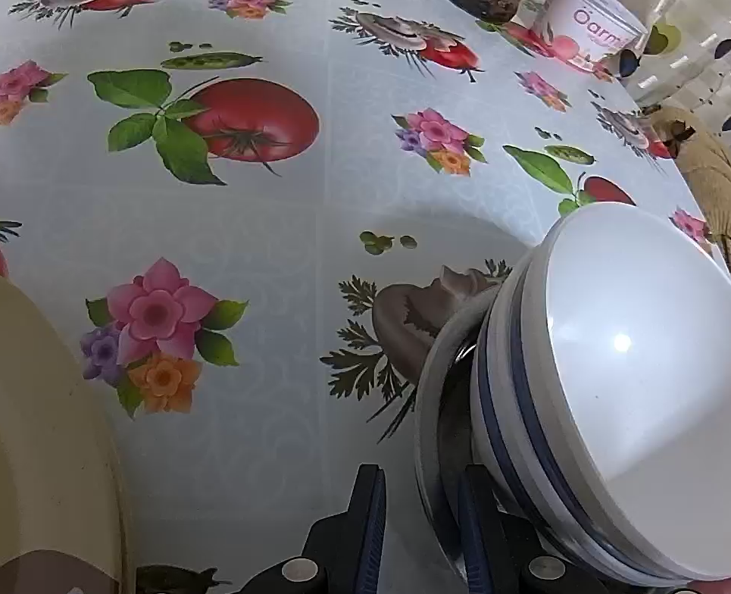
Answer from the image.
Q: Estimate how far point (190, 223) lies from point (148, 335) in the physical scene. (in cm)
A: 5.0 cm
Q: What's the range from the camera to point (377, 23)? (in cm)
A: 31.3 cm
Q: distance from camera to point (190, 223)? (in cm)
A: 17.5 cm
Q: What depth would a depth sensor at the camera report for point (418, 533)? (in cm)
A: 14.3 cm
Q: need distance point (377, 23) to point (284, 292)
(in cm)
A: 25.3 cm
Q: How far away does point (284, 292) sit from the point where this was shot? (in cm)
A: 17.3 cm
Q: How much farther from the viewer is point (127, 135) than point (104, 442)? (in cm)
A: 8.8 cm
